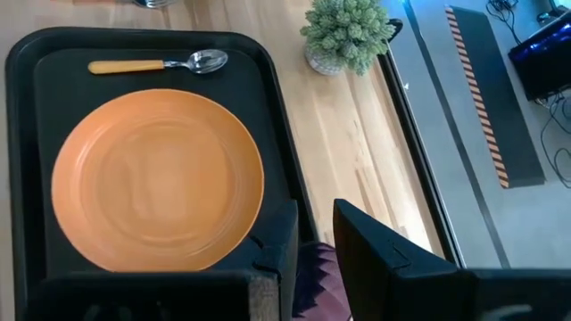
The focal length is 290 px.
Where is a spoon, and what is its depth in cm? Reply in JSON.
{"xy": [207, 61], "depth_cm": 46.4}
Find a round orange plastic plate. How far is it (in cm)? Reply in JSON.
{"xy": [157, 178], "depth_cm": 39.2}
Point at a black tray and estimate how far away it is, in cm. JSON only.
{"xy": [54, 92], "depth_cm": 38.2}
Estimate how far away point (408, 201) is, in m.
0.54
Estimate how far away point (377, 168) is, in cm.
53.8
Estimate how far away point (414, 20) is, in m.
2.09
